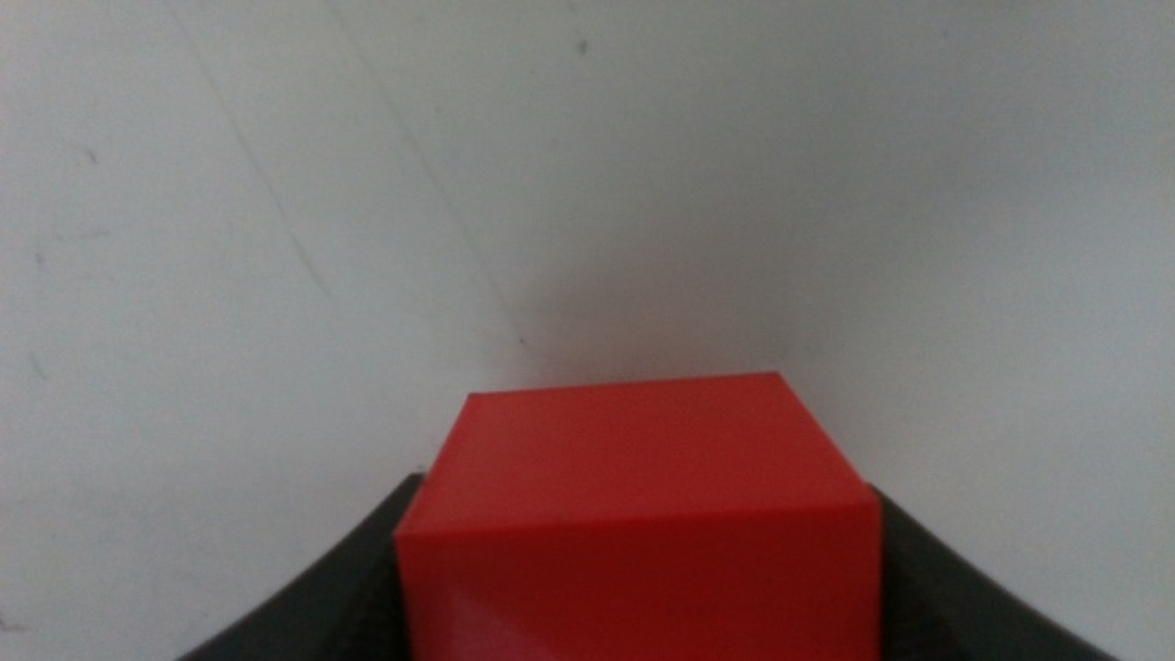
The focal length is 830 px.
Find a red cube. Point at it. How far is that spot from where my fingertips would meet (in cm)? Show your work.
Where the fingertips would meet: pixel (626, 558), depth ~ 11.9 cm
Red cube: pixel (643, 524), depth ~ 8.5 cm
Forward = object depth - fingertip depth = 8.5 - 11.9 = -3.4 cm
Right of the fingertips ~ 0.0 cm
Down from the fingertips ~ -1.3 cm
Straight-line distance = sqrt(forward**2 + right**2 + down**2) = sqrt((-3.4)**2 + 0.0**2 + (-1.3)**2) = 3.6 cm
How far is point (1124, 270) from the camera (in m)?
0.140
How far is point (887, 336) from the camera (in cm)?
14.0
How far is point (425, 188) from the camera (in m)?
0.134
